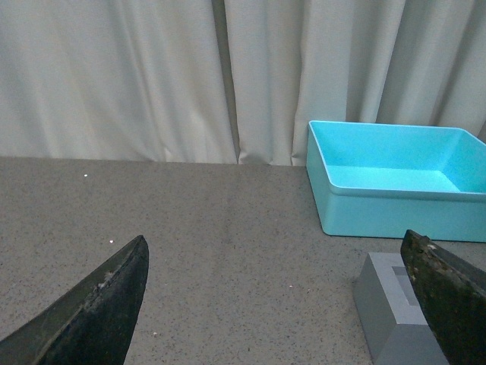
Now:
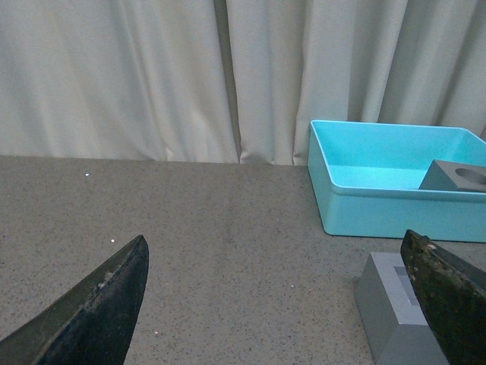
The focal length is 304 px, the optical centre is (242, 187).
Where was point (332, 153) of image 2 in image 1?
[330, 154]
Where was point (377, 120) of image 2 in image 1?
[376, 120]
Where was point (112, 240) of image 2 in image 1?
[111, 241]
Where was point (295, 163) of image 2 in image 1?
[294, 164]
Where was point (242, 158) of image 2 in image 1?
[241, 159]
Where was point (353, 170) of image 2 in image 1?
[351, 171]
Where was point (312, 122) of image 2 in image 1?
[310, 122]
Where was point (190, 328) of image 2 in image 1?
[188, 329]
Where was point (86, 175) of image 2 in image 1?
[85, 176]
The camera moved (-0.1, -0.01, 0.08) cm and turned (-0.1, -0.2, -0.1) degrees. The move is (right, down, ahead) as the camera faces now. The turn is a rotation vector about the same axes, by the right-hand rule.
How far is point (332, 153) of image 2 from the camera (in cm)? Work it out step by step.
Same point in image 1: (330, 154)
Lens distortion: small
Corrected for the turn = (330, 154) rotated by (0.1, 0.2, 0.1) degrees = (331, 154)
Shift in x = 331 − 332 = -1 px, too small to triangulate
Depth by eye ≈ 65.8 cm
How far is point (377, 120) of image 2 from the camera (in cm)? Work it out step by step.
Same point in image 1: (376, 120)
Lens distortion: small
Corrected for the turn = (376, 120) rotated by (0.1, 0.2, 0.1) degrees = (377, 120)
Shift in x = 377 − 377 = 0 px, too small to triangulate
Depth by eye ≈ 64.8 cm
